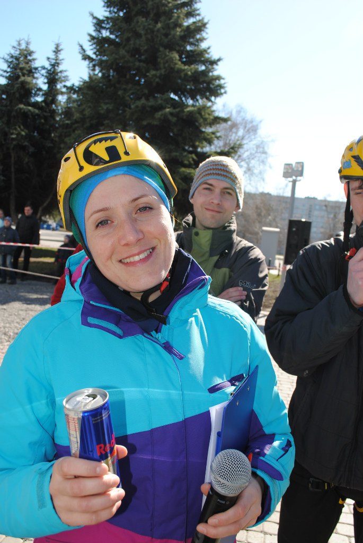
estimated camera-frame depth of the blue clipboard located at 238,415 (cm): 85
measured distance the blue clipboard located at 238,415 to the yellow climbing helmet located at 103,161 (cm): 49
